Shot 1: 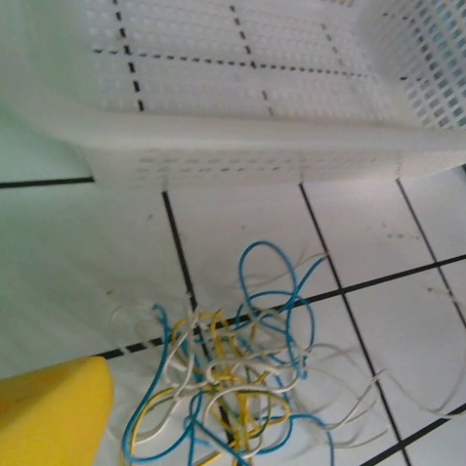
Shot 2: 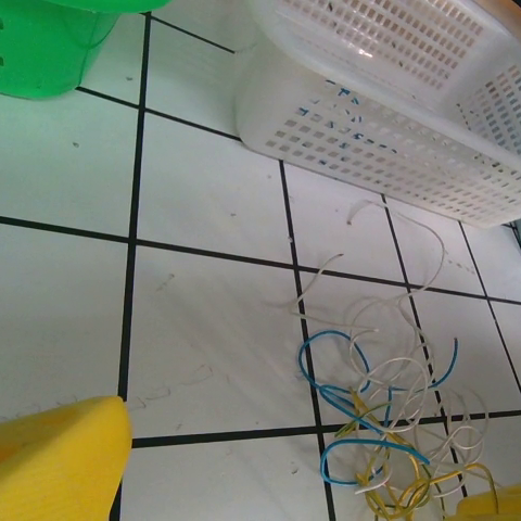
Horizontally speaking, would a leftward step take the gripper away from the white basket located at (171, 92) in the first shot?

Nope

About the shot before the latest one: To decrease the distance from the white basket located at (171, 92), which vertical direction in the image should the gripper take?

Up

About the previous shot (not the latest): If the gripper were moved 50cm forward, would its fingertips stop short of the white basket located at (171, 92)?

Nope

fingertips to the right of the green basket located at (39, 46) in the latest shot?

Yep

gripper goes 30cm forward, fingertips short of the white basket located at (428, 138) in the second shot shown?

Nope

